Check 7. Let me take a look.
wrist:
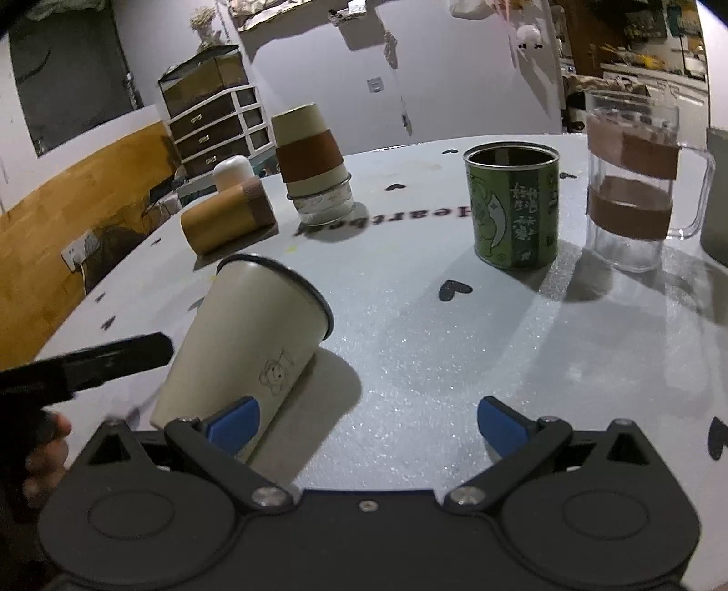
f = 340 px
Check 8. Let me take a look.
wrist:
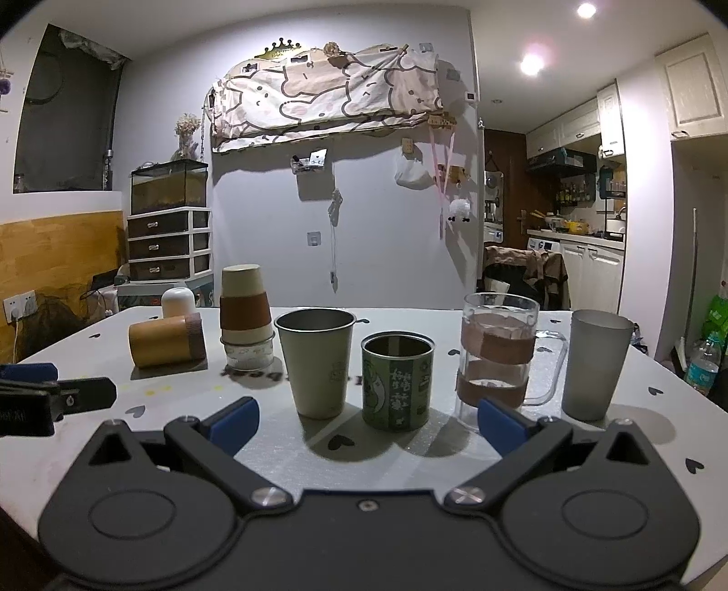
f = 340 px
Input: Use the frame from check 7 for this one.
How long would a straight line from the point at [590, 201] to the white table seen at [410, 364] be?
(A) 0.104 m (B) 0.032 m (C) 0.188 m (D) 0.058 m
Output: (C) 0.188 m
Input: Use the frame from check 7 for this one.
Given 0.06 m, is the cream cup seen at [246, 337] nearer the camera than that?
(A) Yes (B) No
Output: (B) No
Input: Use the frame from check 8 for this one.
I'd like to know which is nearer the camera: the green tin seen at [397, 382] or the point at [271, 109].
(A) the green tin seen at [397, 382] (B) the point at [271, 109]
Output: (A) the green tin seen at [397, 382]
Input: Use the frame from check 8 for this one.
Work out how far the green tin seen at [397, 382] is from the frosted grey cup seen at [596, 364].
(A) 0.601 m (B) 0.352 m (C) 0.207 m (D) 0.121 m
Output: (C) 0.207 m
